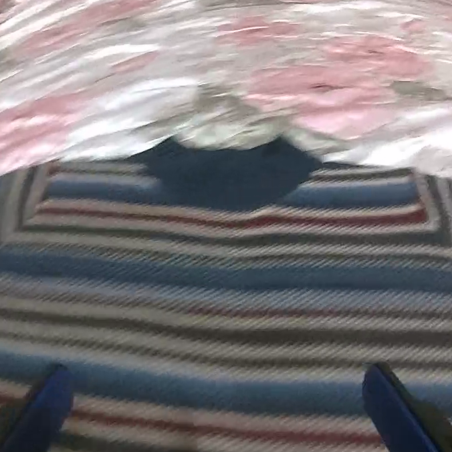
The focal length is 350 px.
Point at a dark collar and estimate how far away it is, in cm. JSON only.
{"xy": [232, 169], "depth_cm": 36.0}
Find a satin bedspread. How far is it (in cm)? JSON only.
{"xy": [245, 38], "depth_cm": 54.1}
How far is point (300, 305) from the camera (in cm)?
27.1
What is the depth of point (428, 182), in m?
0.321
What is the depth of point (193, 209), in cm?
33.5
